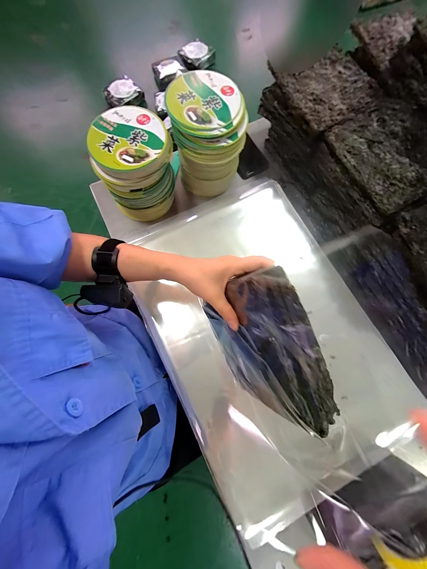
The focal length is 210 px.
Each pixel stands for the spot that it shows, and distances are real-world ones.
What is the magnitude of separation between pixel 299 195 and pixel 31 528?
657 mm

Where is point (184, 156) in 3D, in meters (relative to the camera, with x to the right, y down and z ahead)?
(-0.063, -0.276, 0.459)

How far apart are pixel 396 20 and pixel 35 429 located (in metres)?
0.948

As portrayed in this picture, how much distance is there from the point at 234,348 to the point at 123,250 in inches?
8.48

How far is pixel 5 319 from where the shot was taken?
200mm

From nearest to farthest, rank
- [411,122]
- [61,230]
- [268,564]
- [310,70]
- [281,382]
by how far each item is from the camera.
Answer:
1. [281,382]
2. [61,230]
3. [268,564]
4. [411,122]
5. [310,70]

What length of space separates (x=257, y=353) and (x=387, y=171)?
415mm

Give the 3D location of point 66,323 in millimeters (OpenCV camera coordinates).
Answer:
(-170, 45, 246)

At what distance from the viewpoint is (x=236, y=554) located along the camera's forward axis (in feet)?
3.128

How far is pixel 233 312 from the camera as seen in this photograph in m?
0.282

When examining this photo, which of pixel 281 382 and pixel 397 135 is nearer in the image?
pixel 281 382

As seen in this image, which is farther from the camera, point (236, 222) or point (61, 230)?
point (236, 222)

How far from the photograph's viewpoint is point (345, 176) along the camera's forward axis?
1.355ft

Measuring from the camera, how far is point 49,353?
0.737ft

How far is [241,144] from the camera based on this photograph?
0.417m

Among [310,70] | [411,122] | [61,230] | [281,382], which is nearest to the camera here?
[281,382]

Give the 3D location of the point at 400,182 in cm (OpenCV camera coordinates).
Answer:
(33.8, -18.5, 38.6)

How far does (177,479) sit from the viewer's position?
3.092ft

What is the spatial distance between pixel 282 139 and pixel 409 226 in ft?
1.096

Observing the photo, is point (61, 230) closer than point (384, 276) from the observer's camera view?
Yes

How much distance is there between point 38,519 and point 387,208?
1.899ft

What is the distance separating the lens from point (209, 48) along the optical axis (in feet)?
4.366

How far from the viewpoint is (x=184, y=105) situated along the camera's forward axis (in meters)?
0.376
